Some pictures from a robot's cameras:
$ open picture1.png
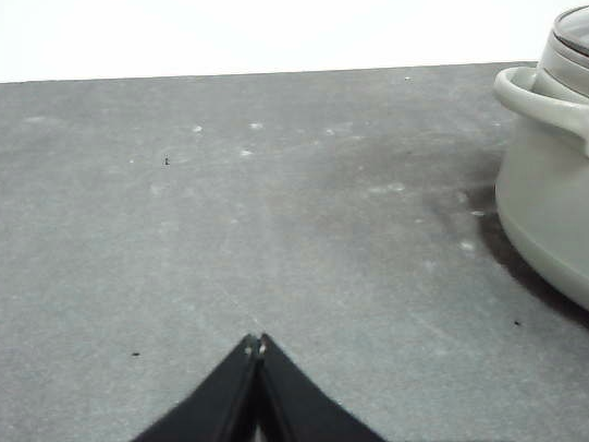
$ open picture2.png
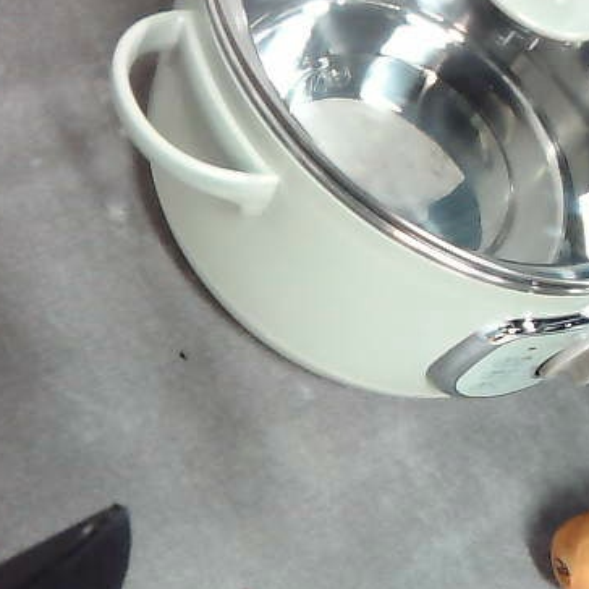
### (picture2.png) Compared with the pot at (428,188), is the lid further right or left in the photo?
Right

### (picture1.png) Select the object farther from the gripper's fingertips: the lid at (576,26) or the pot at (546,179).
The lid

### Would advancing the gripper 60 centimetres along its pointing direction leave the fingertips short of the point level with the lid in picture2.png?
Nope

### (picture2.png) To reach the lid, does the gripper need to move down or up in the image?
Up

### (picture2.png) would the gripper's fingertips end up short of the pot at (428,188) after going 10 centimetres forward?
Yep

